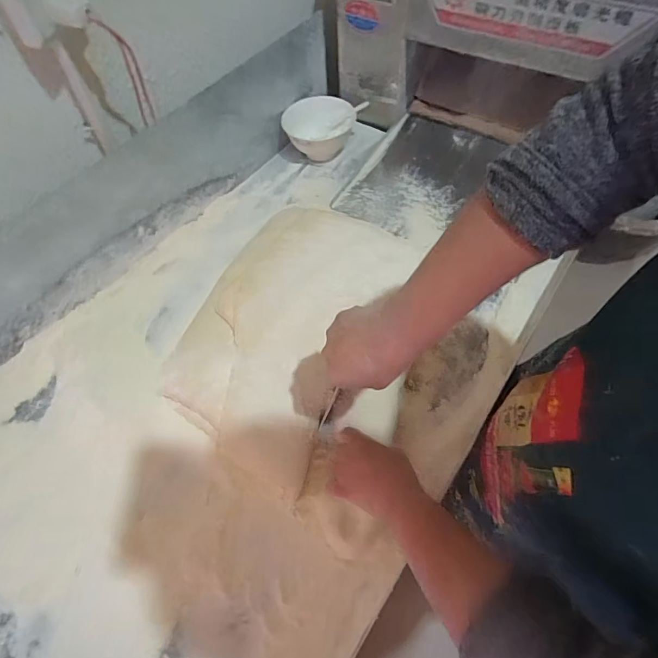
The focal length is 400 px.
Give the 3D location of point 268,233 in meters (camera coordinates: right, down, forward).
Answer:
(-0.101, -0.159, 0.672)

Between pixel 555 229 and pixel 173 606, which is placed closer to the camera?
pixel 555 229

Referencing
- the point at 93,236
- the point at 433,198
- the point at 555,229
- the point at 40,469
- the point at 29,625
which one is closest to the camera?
the point at 555,229

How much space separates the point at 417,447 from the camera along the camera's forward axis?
1.740ft

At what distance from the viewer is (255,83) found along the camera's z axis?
0.73 metres

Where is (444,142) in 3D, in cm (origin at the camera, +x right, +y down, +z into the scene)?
(24.8, -40.2, 86.8)

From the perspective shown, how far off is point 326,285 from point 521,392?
303mm

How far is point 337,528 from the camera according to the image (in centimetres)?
46.4

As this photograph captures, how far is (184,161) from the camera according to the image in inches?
26.43

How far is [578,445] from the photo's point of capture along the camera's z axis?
277mm

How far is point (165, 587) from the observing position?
1.552ft

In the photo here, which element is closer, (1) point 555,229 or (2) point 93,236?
(1) point 555,229

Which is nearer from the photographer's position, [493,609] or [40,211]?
[493,609]

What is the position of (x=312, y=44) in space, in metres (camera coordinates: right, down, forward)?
(-0.031, -0.557, 0.791)

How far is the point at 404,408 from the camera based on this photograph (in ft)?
1.87

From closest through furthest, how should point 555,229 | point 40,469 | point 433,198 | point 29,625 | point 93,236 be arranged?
point 555,229 → point 29,625 → point 40,469 → point 93,236 → point 433,198

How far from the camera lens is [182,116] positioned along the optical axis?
61.2 centimetres

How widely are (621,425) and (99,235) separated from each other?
678 millimetres

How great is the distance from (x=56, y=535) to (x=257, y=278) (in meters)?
0.42

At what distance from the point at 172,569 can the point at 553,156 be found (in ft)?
1.84

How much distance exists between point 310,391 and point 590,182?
0.38 m

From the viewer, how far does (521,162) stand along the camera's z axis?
265mm

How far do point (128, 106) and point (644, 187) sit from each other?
2.196 ft
